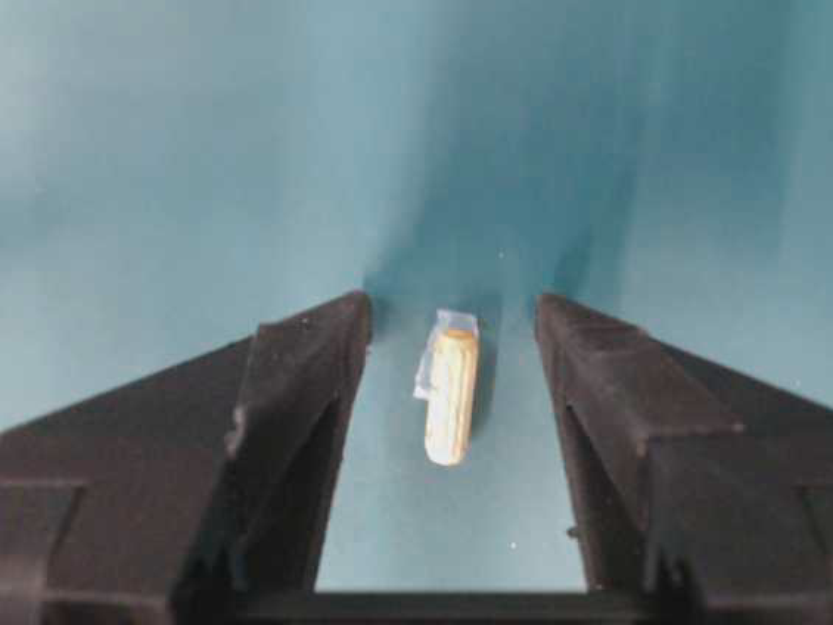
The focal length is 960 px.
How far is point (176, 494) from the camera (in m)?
0.08
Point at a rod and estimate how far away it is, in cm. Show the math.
Pixel: (451, 397)
Edge pixels: (436, 464), (457, 310)
Size in the image = √((457 - 436)² + (464 - 310)²) = 155 px
Actual size ≈ 3.0 cm
Distance from the camera = focal length × actual size / size in the image = 960 × 3.0 / 155 = 18.6 cm
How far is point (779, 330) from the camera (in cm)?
18.1
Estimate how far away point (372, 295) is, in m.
0.18
